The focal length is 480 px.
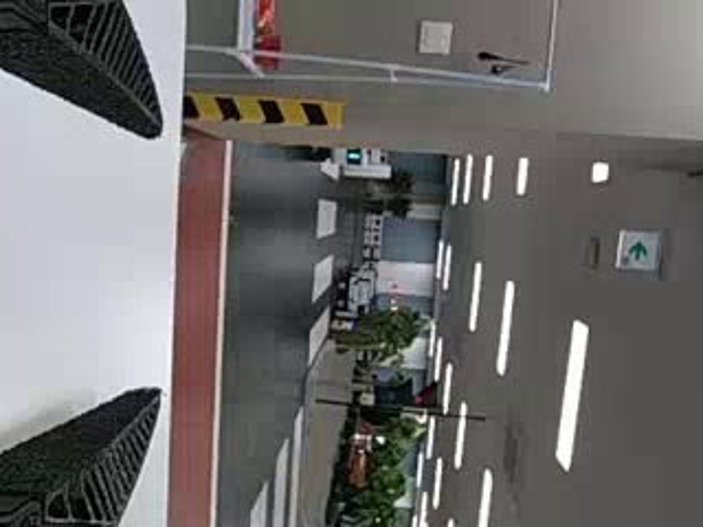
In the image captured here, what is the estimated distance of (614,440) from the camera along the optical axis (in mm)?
3243

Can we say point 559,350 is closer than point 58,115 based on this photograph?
No

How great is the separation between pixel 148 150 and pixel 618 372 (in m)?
3.585

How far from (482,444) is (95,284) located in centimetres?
764.9

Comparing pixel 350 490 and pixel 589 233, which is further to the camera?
pixel 350 490

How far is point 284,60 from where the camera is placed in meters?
1.927

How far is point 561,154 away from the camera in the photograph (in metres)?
2.387

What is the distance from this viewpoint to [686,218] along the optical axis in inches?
103.68

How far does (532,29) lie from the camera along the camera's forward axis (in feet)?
6.169

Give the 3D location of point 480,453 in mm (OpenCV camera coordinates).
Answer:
(1971, 2913, 7264)

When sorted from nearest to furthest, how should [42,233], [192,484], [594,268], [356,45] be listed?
[42,233]
[356,45]
[192,484]
[594,268]

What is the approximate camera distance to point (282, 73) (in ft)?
6.300

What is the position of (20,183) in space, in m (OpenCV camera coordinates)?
(-0.221, -0.054, 0.317)

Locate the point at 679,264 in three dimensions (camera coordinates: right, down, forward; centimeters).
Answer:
(186.2, 0.6, 266.3)

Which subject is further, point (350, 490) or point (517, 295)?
point (350, 490)

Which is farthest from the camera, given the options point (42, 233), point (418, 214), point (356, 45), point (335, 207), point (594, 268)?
point (418, 214)

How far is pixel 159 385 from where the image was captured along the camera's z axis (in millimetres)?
541

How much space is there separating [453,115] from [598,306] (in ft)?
8.156

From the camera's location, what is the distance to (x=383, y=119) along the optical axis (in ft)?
6.510

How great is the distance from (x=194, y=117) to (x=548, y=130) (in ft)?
4.935

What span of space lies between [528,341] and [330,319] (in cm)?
441.5

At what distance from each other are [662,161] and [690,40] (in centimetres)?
64.3

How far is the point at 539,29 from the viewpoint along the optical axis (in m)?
1.878
